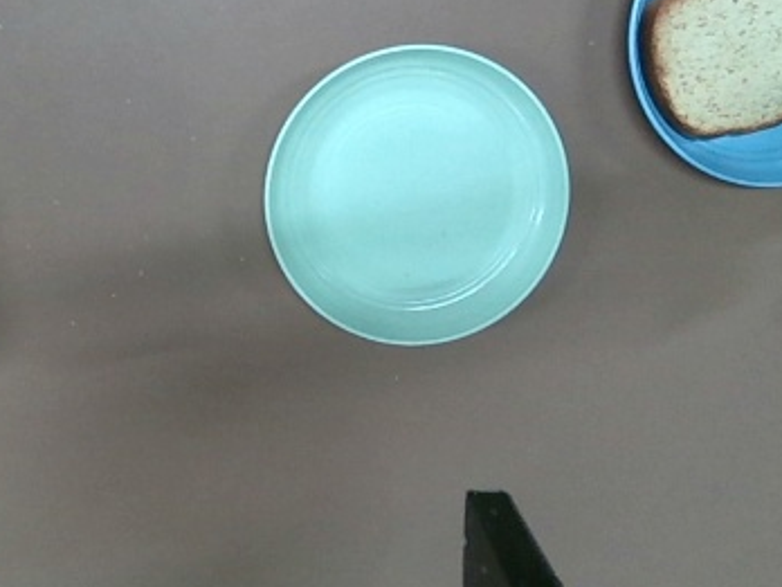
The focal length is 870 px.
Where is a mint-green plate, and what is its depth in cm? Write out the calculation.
Pixel: (416, 192)
Opposite edges: (266, 194), (567, 194)
Size in the image = 567 − 266 = 301 px
True size ≈ 19.9 cm
Depth = focal length × true size ÷ size in the image = 870 × 19.9 ÷ 301 = 57.5 cm
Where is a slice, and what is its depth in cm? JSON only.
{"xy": [756, 41], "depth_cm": 56.0}
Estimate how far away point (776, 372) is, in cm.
61.5
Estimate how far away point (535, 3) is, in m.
0.575
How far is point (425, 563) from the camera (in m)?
0.635
